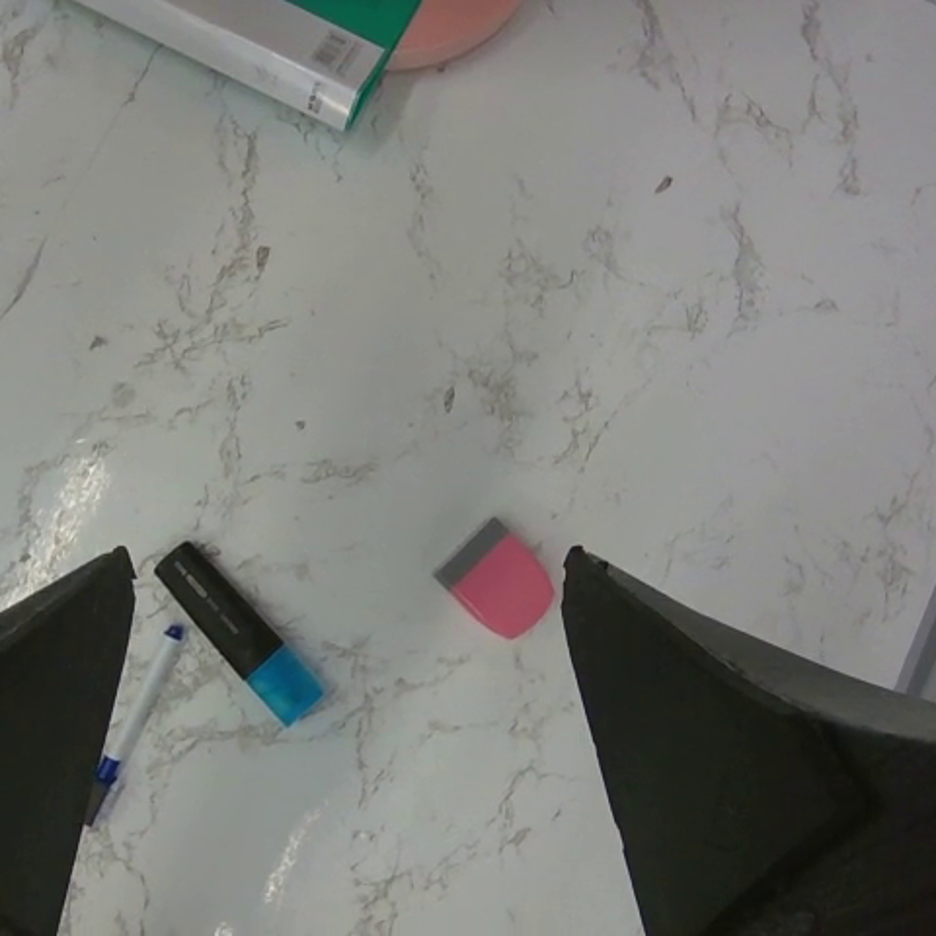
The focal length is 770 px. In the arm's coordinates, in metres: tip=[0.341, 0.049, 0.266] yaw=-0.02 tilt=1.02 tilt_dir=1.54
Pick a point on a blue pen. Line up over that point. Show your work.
Blue pen: pixel (166, 658)
Going straight down, the gripper lands at: (339, 585)
Gap right in the image ≈ -0.088 m
Gap up in the image ≈ -0.036 m
Image right, in the arm's axes = (cos(yaw), sin(yaw)) = (cos(-0.02), sin(-0.02)) = (1.000, -0.020)
Image up, in the arm's axes = (-sin(yaw), cos(yaw)) = (0.020, 1.000)
Move = gap right * image right + gap up * image up = -0.088 * (1.000, -0.020) + (-0.036) * (0.020, 1.000) = (-0.089, -0.034) m
Goal = tip + move = (0.341, 0.049) + (-0.089, -0.034) = (0.252, 0.015) m
Length of the move = sqrt((-0.089)^2 + (-0.034)^2) = 0.095 m
Lined up to begin with (within 0.02 m)? 0.095 >= 0.02, so no
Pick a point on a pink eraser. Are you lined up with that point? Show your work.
Pink eraser: pixel (496, 576)
Going straight down, the gripper lands at: (339, 585)
Gap right in the image ≈ 0.078 m
Gap up in the image ≈ 0.005 m
Image right, in the arm's axes = (cos(yaw), sin(yaw)) = (cos(-0.02), sin(-0.02)) = (1.000, -0.020)
Image up, in the arm's axes = (-sin(yaw), cos(yaw)) = (0.020, 1.000)
Move = gap right * image right + gap up * image up = 0.078 * (1.000, -0.020) + 0.005 * (0.020, 1.000) = (0.078, 0.003) m
Goal = tip + move = (0.341, 0.049) + (0.078, 0.003) = (0.419, 0.052) m
Length of the move = sqrt(0.078^2 + 0.003^2) = 0.078 m
Lined up (within 0.02 m)? 0.078 >= 0.02, so no
